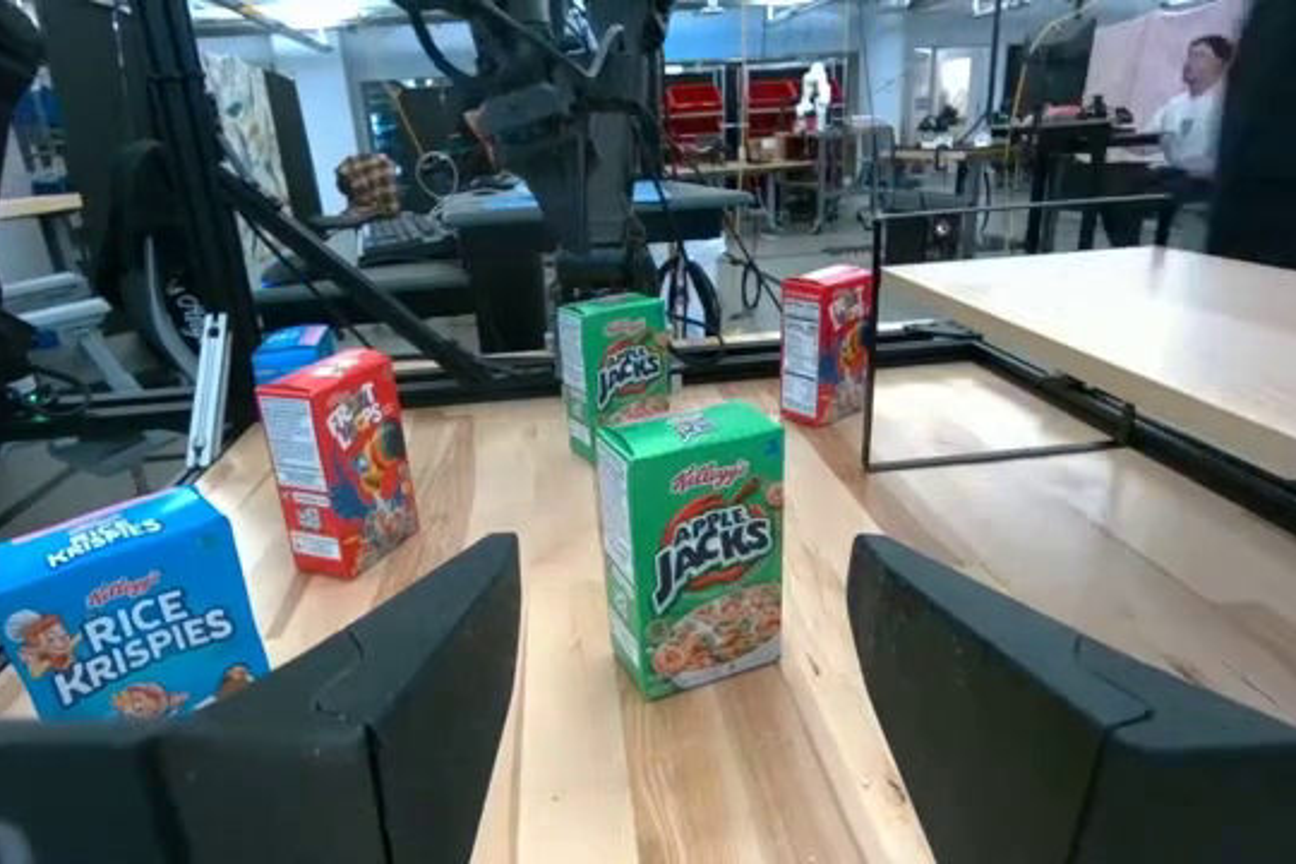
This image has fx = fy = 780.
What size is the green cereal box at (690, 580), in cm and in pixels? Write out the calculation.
Physical size ≈ 12.7 cm
Edge pixels: (690, 414), (690, 687)
Apparent size = 687 − 414 = 273 px
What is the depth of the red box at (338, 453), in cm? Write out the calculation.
Physical size ≈ 12.7 cm
Edge pixels: (320, 361), (362, 570)
Apparent size = √((362 − 320)² + (570 − 361)²) = 213 px
Depth = focal length × physical size / apparent size = 780 × 12.7 / 213 = 46.5 cm
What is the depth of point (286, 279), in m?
0.797
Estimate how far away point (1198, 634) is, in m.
0.374
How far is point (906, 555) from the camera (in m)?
0.097
